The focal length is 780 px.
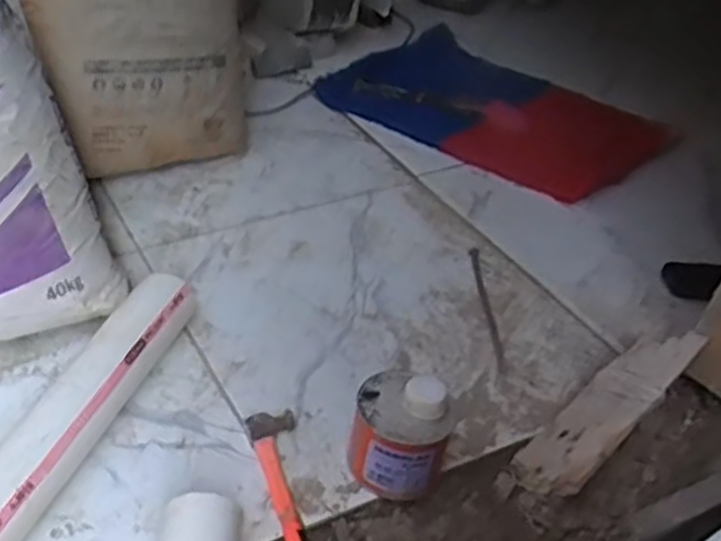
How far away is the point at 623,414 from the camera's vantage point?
90.9 cm

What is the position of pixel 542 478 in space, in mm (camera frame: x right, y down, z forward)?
(190, 222, 869)

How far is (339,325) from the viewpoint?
1.01m

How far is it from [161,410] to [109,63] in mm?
524

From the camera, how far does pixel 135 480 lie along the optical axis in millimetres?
781

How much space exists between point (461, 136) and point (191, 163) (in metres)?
0.49

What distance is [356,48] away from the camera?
1666 millimetres

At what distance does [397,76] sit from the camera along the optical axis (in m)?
1.48

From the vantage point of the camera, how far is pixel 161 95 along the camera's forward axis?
3.693 feet

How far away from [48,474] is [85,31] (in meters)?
0.65

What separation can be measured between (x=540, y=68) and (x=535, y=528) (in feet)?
3.79

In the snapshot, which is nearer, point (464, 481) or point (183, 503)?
point (183, 503)

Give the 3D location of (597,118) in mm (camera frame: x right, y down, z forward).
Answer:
(420, -274, 1512)

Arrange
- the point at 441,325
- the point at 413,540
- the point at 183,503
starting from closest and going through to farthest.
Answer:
the point at 183,503 → the point at 413,540 → the point at 441,325

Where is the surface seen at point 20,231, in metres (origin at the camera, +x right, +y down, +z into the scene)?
(-0.376, -0.044, 0.826)

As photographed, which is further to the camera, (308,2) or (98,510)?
(308,2)

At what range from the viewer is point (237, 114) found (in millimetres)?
1290

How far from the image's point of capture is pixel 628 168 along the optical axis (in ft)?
4.71

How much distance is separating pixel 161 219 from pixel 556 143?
729mm

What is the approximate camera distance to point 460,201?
1.27m

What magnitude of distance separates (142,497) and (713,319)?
66.2cm

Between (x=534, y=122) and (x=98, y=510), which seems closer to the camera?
(x=98, y=510)

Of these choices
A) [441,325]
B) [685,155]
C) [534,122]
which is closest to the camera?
[441,325]
